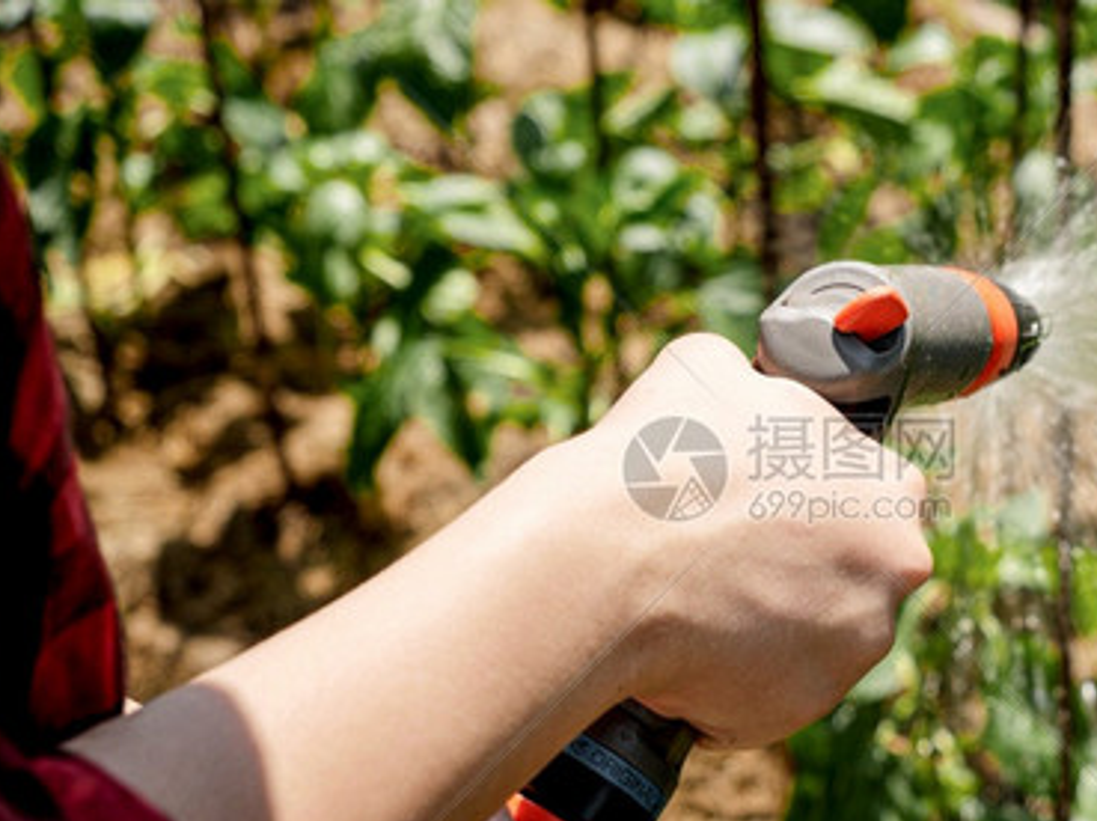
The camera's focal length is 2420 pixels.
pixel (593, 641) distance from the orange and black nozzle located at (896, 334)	136mm.
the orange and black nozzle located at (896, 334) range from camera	718mm.
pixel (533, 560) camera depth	648mm.
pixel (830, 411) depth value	705mm.
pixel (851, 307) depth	702mm.
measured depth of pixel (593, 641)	657mm.
